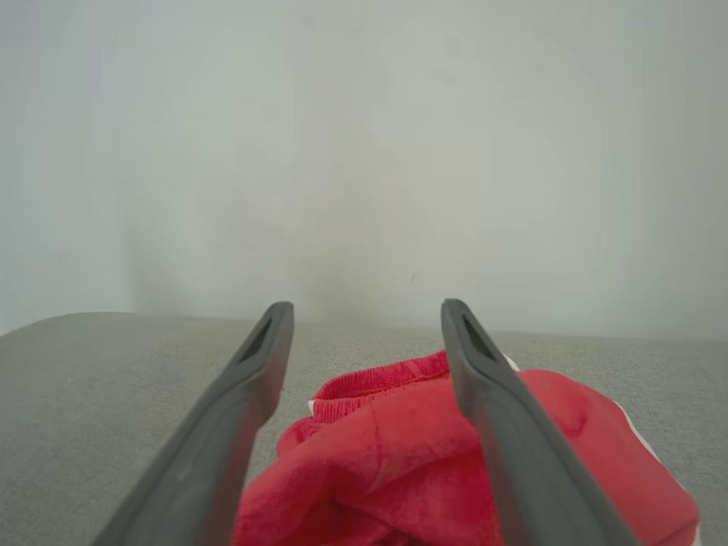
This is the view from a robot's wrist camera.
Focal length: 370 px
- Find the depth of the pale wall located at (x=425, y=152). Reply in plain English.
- 19.4 inches, roughly.
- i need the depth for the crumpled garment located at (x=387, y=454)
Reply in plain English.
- Looks like 4.7 inches.
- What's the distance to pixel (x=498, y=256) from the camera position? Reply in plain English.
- It's about 19.7 inches away.
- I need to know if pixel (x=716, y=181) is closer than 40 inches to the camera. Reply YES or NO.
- YES
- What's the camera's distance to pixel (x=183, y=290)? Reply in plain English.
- 27.7 inches, roughly.
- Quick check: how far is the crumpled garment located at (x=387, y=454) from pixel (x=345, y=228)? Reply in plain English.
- ~18.2 inches
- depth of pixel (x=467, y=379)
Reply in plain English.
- Around 3.3 inches.
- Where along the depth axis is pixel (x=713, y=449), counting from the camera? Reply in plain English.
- The camera is 8.0 inches from pixel (x=713, y=449).
